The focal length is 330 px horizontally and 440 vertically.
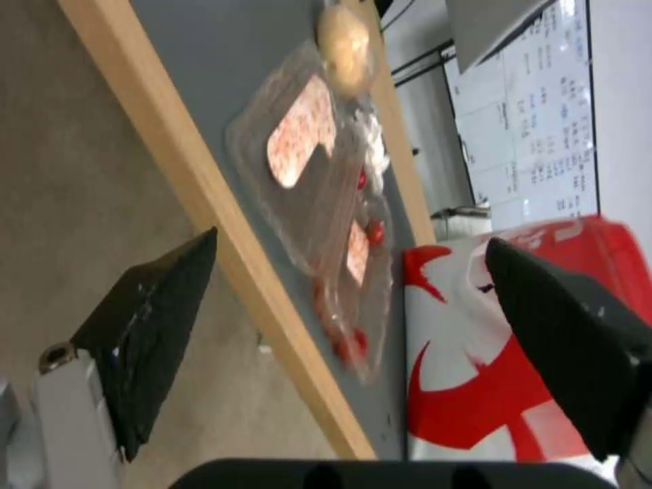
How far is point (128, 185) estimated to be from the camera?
868 millimetres

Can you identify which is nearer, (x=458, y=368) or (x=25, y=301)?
(x=458, y=368)

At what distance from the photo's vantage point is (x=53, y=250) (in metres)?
0.701

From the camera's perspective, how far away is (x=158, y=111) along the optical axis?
0.184 m

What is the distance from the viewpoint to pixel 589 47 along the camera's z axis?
2.294 meters

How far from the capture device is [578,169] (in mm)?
2686

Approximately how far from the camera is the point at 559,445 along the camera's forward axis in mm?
334

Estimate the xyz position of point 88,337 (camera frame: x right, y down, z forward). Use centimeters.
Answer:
(-5.4, 1.6, 7.4)

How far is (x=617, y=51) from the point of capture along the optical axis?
2.241m

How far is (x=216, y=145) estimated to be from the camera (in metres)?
0.214

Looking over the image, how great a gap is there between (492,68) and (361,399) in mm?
2887

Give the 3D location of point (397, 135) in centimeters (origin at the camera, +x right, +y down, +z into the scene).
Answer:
(15.4, -17.7, 70.2)

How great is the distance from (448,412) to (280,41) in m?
0.358

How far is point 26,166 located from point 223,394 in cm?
67.9

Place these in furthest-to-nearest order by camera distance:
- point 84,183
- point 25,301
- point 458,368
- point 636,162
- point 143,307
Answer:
point 636,162 → point 84,183 → point 25,301 → point 458,368 → point 143,307

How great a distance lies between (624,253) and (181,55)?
0.418 metres

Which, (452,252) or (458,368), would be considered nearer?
(458,368)

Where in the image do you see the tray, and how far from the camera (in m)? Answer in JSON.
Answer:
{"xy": [318, 204], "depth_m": 0.306}
